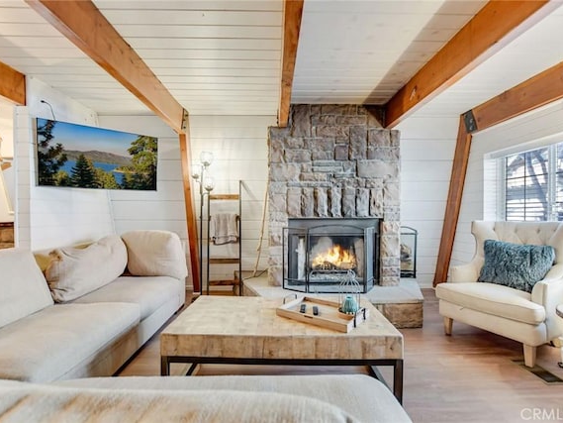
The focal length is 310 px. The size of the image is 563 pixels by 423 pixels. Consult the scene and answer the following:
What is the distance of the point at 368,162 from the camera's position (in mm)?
3507

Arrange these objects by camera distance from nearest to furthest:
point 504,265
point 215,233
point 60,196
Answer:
point 504,265 < point 60,196 < point 215,233

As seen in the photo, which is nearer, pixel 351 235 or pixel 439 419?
pixel 439 419

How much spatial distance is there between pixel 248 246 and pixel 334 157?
5.16ft

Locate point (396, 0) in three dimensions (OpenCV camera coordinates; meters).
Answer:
(0.66, -1.21, 1.76)

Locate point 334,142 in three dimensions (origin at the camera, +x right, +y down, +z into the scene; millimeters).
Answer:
(609, -788, 3489)

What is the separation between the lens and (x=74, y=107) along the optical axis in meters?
3.44

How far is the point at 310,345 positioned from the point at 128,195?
323cm

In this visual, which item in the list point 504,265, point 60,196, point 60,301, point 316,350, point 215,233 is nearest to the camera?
point 316,350

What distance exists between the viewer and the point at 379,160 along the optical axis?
3514 mm

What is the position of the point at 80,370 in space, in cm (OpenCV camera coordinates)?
(-112, 89, 171)

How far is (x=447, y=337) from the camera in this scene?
109 inches

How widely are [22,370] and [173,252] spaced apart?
73.9 inches

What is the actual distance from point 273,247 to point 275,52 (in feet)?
6.51

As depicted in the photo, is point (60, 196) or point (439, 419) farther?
point (60, 196)

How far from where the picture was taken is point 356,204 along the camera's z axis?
3490 mm

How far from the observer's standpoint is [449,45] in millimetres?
2182

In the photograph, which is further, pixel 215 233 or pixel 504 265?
pixel 215 233

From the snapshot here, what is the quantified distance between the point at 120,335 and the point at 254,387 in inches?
56.5

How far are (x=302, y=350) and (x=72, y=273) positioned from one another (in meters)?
1.91

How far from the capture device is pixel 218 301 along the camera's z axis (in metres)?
2.34

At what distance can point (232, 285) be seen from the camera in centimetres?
399

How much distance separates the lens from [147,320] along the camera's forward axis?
255 centimetres
